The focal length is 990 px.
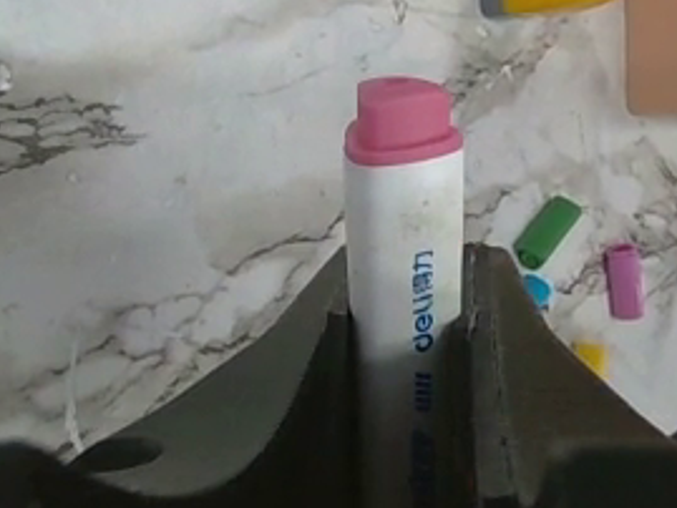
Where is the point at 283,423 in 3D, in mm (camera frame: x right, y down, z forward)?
(-4, 14, 84)

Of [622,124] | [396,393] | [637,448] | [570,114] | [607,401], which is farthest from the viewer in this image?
[622,124]

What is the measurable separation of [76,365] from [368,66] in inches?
4.87

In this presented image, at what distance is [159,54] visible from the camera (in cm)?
25.8

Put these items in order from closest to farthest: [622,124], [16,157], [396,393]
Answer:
1. [396,393]
2. [16,157]
3. [622,124]

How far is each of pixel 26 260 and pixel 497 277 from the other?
14.8cm

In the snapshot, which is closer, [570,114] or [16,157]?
[16,157]

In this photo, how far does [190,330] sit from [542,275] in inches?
6.10

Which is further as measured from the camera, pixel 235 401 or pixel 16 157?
pixel 16 157

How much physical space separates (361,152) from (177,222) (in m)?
0.171

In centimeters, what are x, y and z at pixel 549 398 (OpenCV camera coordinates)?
(1.9, 1.3, 8.8)

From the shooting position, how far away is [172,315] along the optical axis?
0.880 ft

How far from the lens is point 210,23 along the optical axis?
267 millimetres

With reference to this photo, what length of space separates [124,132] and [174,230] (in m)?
0.029

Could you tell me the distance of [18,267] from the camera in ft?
0.787

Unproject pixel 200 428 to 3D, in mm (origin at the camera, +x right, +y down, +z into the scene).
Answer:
(-11, 14, 84)

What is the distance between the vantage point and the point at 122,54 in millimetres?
251

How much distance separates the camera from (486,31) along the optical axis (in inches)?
13.46

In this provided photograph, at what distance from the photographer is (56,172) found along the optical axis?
0.798 ft

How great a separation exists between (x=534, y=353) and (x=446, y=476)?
0.022m

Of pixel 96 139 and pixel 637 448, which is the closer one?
pixel 637 448

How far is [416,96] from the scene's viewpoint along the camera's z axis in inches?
3.95

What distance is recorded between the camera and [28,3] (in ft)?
0.771
